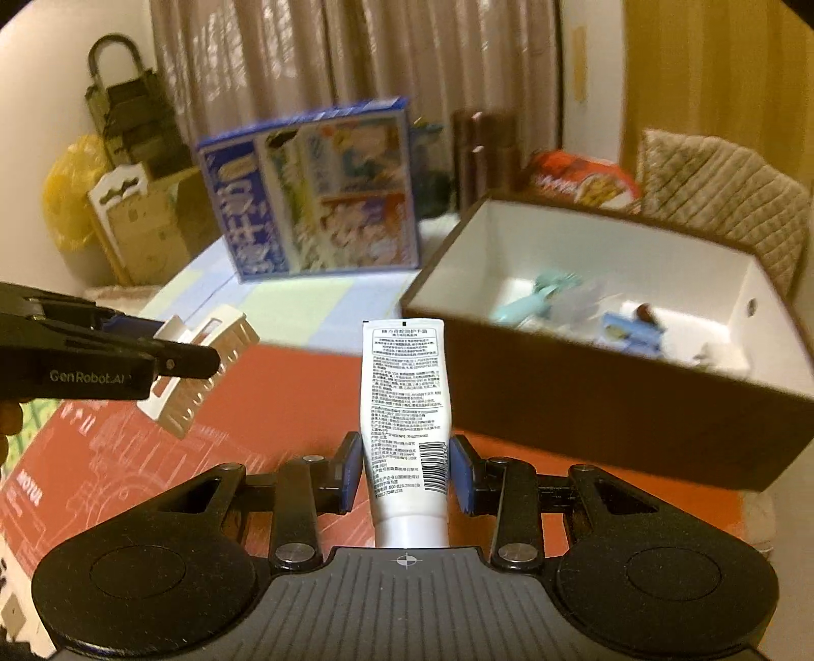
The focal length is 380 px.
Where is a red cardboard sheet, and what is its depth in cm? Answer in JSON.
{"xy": [100, 457], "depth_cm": 31.0}
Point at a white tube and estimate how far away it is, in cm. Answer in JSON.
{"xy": [405, 416], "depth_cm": 14.9}
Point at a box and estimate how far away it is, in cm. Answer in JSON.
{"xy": [312, 191], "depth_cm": 43.7}
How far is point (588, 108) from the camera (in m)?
0.734
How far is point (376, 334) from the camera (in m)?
0.183
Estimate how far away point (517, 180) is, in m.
0.551
